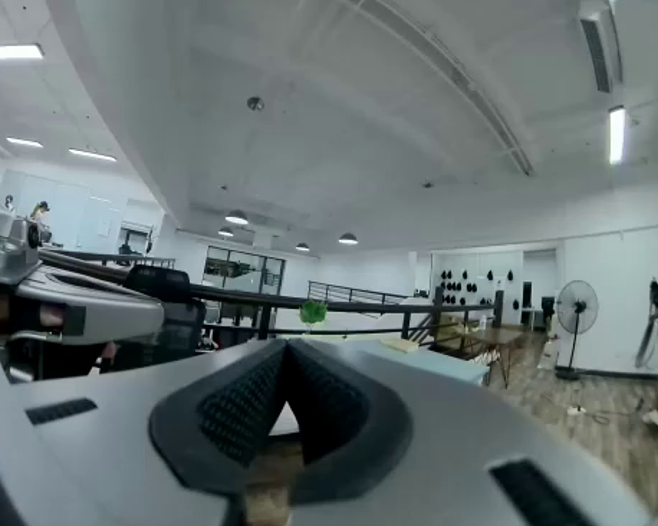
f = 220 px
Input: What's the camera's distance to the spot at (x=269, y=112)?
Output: 2.59 meters
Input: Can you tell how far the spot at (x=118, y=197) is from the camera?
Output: 3.66 meters
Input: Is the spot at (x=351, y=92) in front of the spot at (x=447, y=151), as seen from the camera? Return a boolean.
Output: true
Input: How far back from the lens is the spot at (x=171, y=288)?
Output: 0.93 meters
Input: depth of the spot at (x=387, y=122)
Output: 2.84 meters
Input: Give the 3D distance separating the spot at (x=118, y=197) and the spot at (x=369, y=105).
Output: 5.94 meters
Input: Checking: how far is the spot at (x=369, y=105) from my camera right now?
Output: 2.52 meters
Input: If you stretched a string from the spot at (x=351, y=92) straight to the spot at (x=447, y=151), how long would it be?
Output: 2.07 meters
